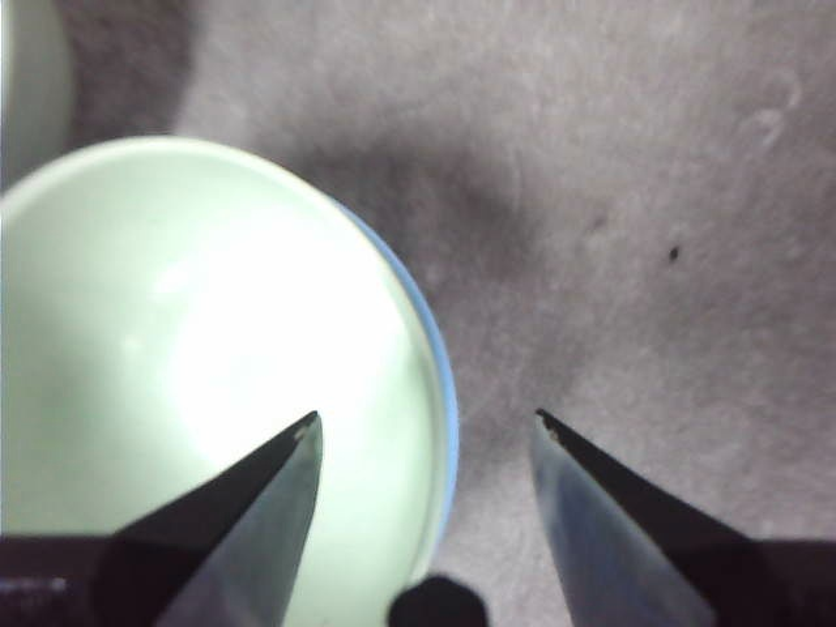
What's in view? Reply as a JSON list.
["pale round dish", "part of another pale object", "gripper fingers", "grey-brown surface"]

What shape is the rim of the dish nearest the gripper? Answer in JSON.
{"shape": "round"}

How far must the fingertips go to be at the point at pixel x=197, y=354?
98mm.

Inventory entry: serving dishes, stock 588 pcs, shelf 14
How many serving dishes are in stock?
588 pcs

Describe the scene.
A gripper's two dark fingers reach in from the bottom, with the edge of a pale, shiny dish between them. Part of another pale object shows in the top left corner. The surface beneath is a mottled grey-brown with a few marks.

